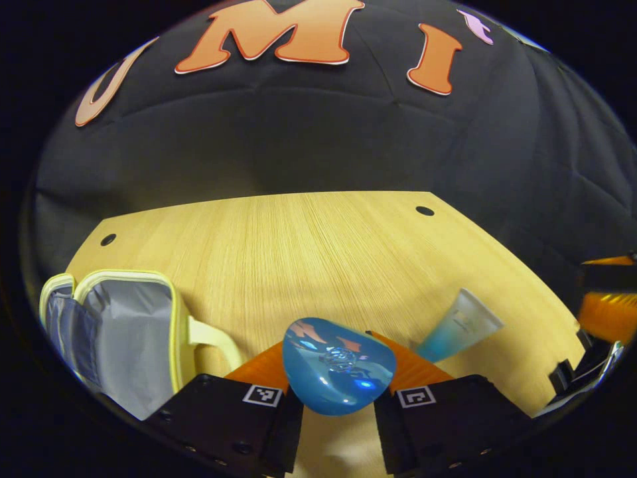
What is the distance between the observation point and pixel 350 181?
21.31 inches

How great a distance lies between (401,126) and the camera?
1.400 ft

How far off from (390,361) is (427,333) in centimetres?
20.0

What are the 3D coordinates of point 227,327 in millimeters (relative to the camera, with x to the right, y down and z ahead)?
(-120, 127, 234)

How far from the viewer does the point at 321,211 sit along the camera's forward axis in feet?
1.575

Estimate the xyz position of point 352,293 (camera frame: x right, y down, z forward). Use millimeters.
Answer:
(46, 87, 288)

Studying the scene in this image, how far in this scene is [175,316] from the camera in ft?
0.556

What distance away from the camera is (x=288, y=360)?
3.28 inches

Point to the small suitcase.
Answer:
[115,328]

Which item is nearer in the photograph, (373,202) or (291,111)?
(291,111)

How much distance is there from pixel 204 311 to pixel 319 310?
0.535ft

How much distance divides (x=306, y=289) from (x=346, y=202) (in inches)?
12.04

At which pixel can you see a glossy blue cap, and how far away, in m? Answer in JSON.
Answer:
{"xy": [337, 363], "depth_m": 0.075}

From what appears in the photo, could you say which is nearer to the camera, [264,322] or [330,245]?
[264,322]

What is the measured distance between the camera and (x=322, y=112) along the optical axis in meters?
0.384

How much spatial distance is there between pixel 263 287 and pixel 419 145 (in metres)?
0.535

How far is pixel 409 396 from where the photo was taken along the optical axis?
0.052 meters

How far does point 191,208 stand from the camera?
1.596 ft

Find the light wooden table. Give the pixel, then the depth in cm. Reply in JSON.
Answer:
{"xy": [327, 246], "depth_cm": 37.8}

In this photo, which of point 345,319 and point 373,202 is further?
point 373,202
